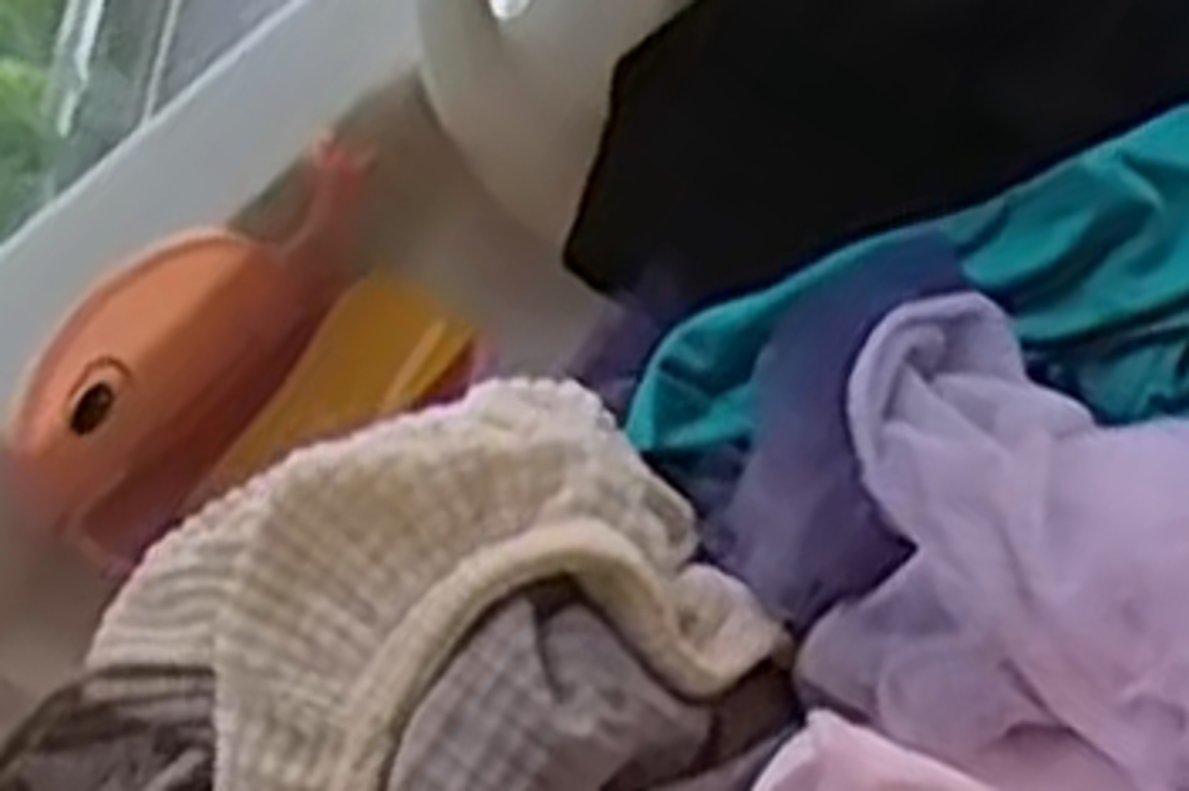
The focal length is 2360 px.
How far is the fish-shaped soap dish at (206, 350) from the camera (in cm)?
70.5
